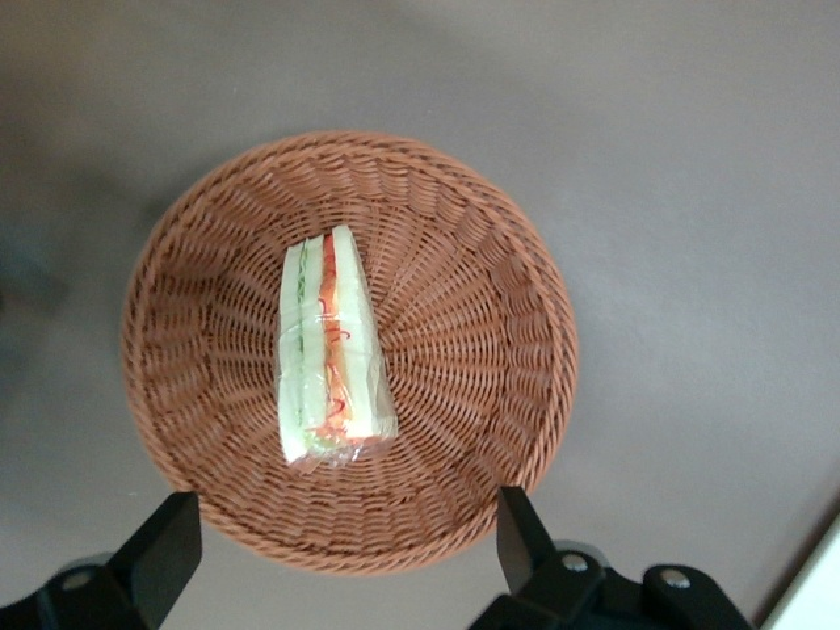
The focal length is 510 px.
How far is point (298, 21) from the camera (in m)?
0.339
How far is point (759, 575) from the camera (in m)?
0.407
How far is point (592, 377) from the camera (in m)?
0.380
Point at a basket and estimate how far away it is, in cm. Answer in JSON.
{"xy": [467, 294], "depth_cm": 35.5}
